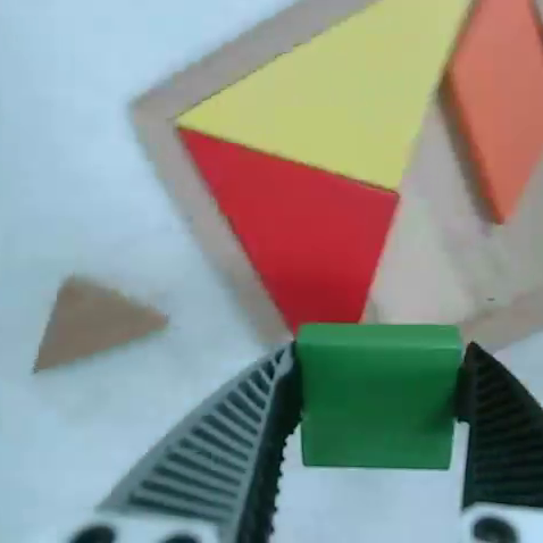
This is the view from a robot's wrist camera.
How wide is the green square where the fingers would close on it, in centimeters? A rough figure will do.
4

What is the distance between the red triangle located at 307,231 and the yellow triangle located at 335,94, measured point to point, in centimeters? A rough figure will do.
4

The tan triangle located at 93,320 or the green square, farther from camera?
tan triangle

